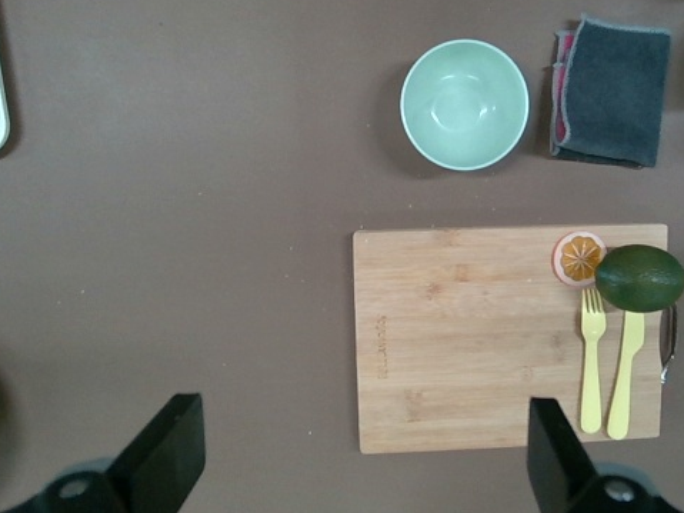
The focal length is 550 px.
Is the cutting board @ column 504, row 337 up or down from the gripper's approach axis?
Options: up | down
down
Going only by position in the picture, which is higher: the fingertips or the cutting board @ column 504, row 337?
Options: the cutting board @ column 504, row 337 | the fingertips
the cutting board @ column 504, row 337
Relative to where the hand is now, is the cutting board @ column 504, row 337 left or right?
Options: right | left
right
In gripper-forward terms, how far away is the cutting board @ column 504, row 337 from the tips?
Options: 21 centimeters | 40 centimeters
40 centimeters
